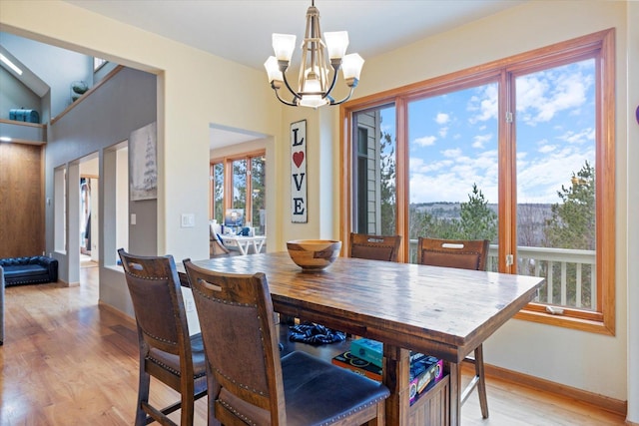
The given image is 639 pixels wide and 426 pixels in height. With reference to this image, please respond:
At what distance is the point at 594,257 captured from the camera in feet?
7.57

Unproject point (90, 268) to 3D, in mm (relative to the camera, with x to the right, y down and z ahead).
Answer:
(-4917, 1200, 7578)

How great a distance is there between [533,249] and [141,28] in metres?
3.49

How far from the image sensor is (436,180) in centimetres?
311

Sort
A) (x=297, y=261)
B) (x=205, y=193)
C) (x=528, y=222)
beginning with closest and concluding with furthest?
(x=297, y=261), (x=528, y=222), (x=205, y=193)

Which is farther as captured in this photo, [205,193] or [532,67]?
[205,193]

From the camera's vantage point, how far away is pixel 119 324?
12.5ft

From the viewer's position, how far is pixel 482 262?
2.04m

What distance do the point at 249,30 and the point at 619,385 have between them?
3.53 meters

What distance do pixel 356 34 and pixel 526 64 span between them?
4.26 feet

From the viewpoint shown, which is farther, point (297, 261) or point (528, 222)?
point (528, 222)

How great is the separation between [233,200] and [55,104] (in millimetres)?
3811

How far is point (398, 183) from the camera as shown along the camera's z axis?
3305mm

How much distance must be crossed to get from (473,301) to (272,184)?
121 inches

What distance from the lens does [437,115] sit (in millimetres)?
3100

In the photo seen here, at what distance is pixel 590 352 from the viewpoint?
2.21 meters

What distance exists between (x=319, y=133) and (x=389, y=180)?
0.85 metres

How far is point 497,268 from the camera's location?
271 centimetres

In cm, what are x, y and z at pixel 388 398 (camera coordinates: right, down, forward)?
(24, 63, 120)

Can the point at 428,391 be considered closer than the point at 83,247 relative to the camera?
Yes

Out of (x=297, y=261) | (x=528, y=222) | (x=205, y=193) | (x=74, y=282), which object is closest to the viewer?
(x=297, y=261)

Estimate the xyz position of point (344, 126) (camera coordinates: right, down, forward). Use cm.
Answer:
(26, -90, 365)

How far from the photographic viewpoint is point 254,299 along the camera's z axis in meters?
0.96
